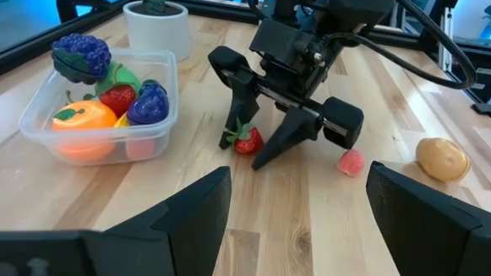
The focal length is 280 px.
the orange fruit at (82, 116) forward distance from tips along the approach axis (cm): 13.2
the orange fruit at (82, 116) L/R of the fingertips: left
